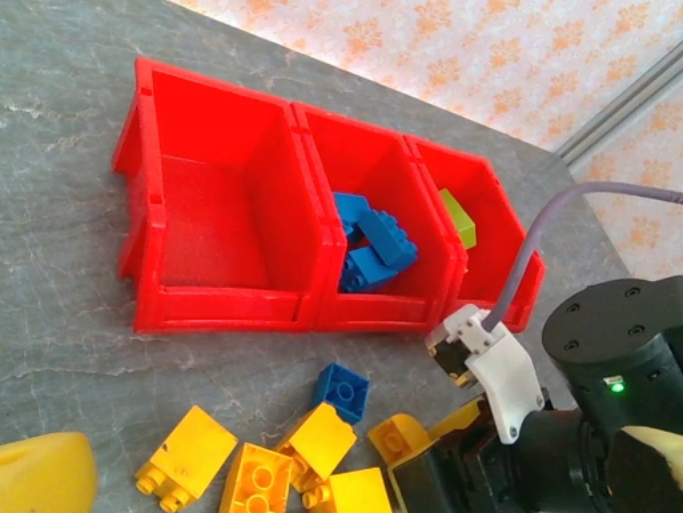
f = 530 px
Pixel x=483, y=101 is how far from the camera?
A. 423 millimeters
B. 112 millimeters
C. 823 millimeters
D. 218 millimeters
C. 823 millimeters

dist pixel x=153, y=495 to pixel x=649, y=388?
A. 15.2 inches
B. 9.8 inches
B. 9.8 inches

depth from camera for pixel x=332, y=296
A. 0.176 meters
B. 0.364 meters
B. 0.364 meters

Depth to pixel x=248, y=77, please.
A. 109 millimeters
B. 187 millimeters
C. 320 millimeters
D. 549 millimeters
D. 549 millimeters

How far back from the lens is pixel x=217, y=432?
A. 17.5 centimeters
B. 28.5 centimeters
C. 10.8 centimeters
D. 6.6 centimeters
B. 28.5 centimeters

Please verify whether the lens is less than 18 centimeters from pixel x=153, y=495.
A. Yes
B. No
B. No

